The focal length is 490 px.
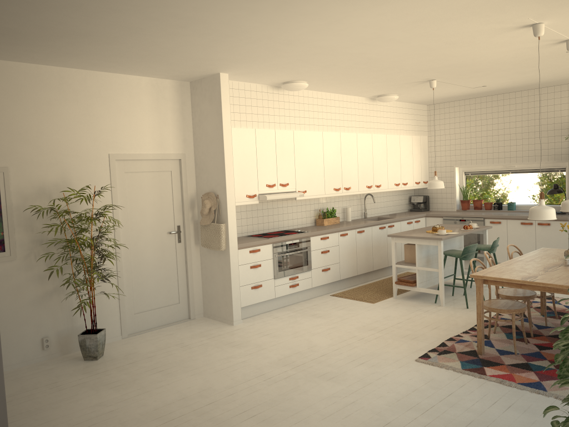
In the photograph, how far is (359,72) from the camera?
5862mm

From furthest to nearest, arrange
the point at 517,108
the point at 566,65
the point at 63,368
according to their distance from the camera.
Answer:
the point at 517,108
the point at 566,65
the point at 63,368

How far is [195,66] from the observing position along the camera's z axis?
17.0 feet

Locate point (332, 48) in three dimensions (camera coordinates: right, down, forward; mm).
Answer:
(453, -1540, 4694)

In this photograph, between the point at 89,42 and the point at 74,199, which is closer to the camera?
the point at 89,42

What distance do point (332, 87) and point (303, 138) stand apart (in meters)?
0.81

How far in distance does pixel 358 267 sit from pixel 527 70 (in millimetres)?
3494

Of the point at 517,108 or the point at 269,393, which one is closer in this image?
the point at 269,393

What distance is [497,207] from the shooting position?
8383 mm

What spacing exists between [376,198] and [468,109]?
7.31ft

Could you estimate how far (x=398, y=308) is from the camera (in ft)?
20.1

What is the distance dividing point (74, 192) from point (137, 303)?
1604mm

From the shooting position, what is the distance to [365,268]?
7.56 m

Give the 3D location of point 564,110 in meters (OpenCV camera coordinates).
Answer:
(4.28, -1.52, 7.52)

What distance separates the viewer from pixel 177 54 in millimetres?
4650

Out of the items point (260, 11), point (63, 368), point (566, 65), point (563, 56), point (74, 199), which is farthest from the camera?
point (566, 65)

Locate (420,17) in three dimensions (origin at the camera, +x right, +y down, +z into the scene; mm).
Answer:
(1075, -1515, 3883)

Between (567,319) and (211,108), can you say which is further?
(211,108)

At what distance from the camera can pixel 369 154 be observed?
7951 mm

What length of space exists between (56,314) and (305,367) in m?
2.56

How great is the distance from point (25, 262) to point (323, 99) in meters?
4.45

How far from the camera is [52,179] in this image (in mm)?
4901

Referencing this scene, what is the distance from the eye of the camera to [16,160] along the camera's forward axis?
15.3 feet
